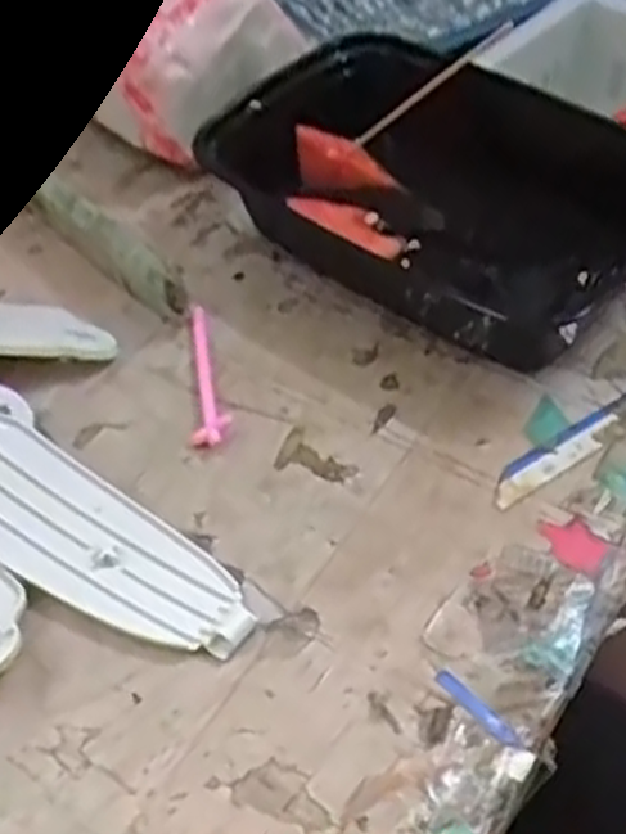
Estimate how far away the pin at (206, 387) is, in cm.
44.4
